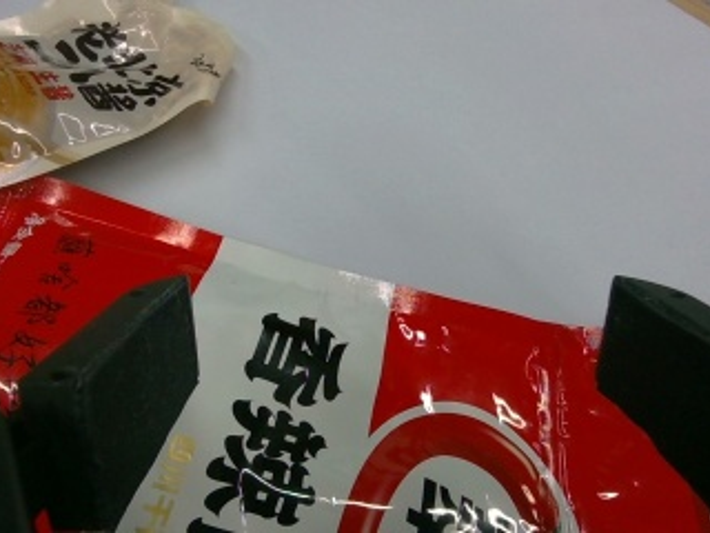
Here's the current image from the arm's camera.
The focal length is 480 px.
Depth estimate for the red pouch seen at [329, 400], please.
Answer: 13.3 centimetres
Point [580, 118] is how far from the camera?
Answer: 23.1 centimetres
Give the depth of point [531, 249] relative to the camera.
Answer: 18.3 centimetres
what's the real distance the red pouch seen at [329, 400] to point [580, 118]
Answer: 18.6 centimetres
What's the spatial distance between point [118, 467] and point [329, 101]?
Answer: 17.1 centimetres
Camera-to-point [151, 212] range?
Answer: 14.9 centimetres
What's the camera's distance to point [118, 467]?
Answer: 6.4 centimetres
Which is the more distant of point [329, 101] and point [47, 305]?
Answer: point [329, 101]
